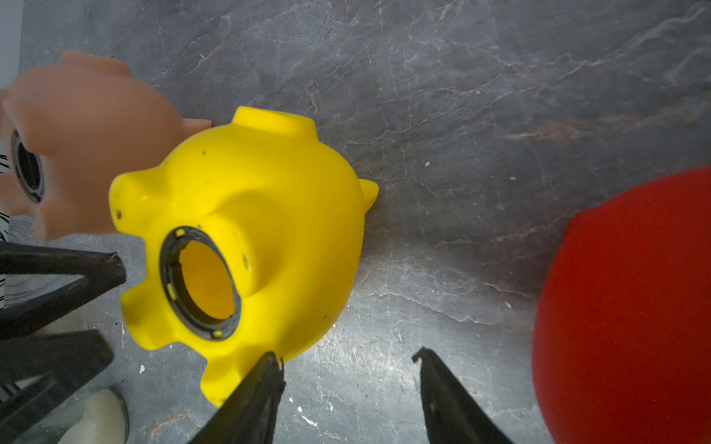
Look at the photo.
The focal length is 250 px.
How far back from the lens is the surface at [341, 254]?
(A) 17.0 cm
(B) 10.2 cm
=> (B)
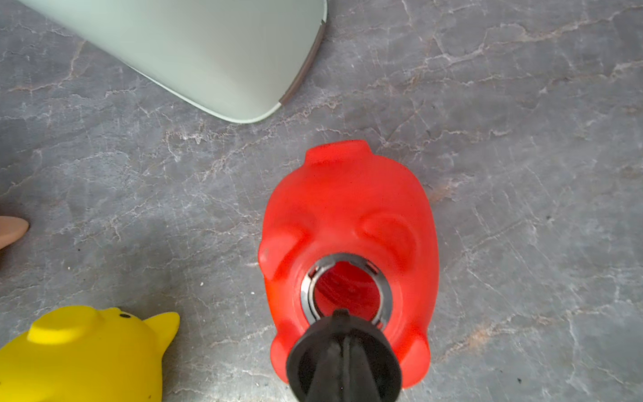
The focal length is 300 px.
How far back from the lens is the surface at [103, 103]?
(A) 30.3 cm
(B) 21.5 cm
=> (A)
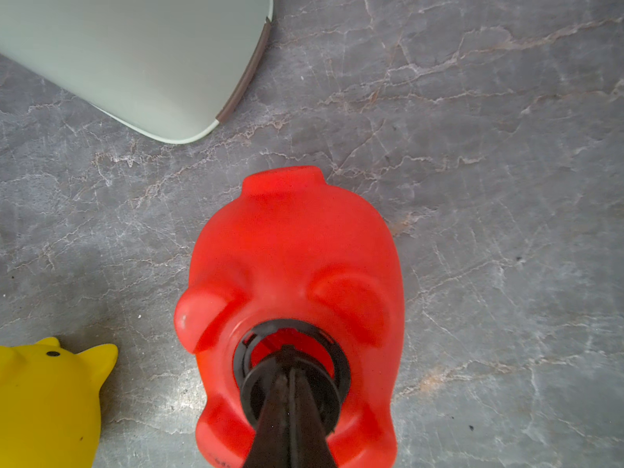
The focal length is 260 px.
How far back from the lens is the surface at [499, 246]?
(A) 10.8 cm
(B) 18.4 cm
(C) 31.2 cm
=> (B)
